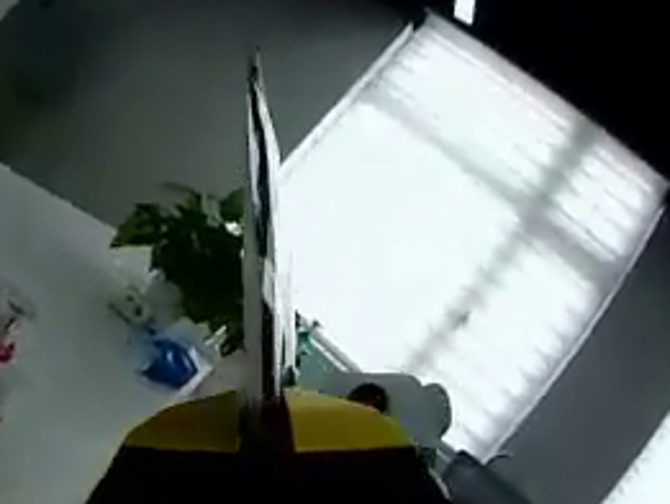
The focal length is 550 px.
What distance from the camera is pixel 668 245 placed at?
2.51m

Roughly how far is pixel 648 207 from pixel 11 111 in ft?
12.44

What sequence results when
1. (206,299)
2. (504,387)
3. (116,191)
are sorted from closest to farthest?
(206,299) → (504,387) → (116,191)

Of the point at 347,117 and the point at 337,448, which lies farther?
the point at 347,117

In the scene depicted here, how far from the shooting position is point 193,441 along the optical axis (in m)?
0.10

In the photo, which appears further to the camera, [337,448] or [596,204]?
[596,204]

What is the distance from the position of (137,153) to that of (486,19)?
6.912 ft

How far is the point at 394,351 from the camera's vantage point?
101.36 inches

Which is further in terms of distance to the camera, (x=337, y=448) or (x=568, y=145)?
(x=568, y=145)

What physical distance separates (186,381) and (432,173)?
1.98 metres

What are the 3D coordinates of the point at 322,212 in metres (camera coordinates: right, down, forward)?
(-0.064, -0.199, 2.738)

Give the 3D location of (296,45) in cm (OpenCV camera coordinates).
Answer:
(-20.3, -114.8, 287.9)

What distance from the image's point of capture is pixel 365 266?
2.67 metres

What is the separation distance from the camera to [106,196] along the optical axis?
276.2 cm

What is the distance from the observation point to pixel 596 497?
2.30 meters

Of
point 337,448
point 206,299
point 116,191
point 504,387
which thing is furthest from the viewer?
point 116,191

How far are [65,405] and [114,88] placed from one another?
2.72 metres

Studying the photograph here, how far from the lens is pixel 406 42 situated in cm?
287.1

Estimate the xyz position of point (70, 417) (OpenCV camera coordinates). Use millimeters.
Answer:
(-313, 219, 596)

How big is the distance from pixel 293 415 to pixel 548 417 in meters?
2.66

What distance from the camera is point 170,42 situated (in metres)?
2.93

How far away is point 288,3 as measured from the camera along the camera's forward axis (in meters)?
2.94

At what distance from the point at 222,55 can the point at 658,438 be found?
3184mm
